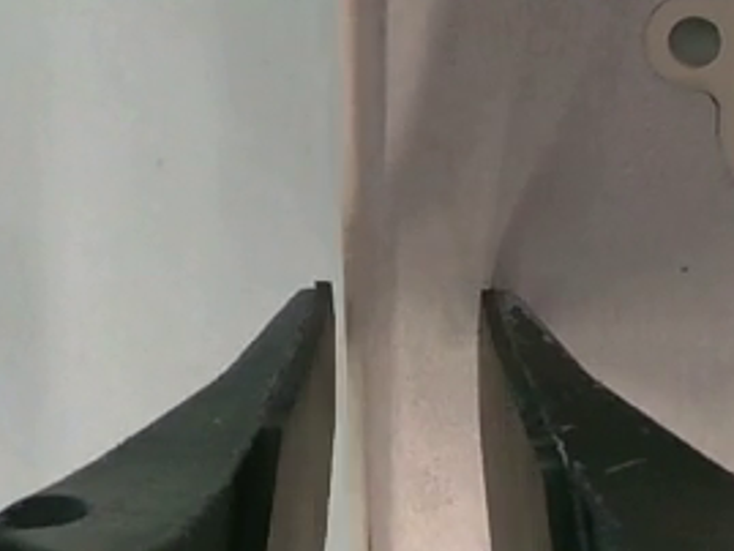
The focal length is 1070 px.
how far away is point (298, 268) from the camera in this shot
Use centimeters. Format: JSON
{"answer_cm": 16.5}
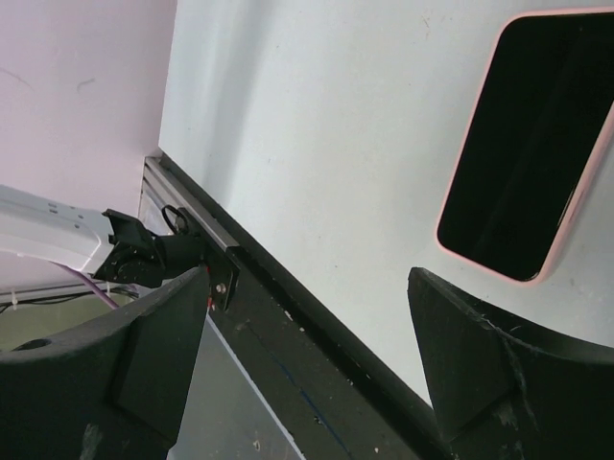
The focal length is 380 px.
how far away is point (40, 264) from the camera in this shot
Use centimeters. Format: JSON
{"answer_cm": 71.4}
